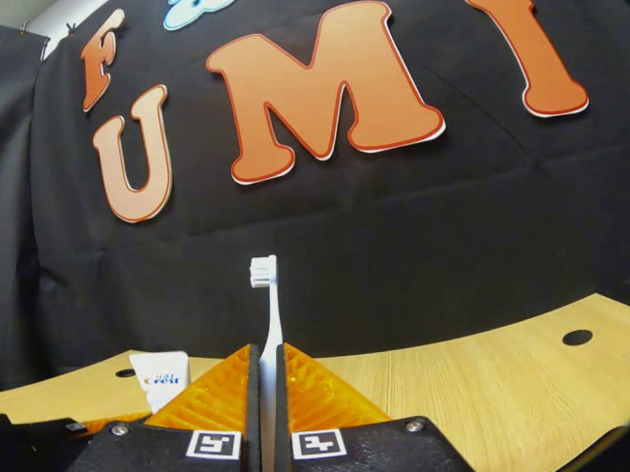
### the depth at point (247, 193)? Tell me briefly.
Estimated at 20.8 inches.

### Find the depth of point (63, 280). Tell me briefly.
29.6 inches or so.

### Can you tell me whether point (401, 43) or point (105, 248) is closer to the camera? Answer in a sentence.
Point (401, 43) is nearer the lens.

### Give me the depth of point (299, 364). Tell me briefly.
Close to 4.9 inches.

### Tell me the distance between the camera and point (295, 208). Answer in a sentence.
I'd estimate 20.0 inches.

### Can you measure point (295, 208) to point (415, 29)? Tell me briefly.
Around 16.2 inches.

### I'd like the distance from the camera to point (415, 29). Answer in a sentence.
I'd estimate 15.3 inches.

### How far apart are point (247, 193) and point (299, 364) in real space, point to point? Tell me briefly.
Somewhere around 17.6 inches.

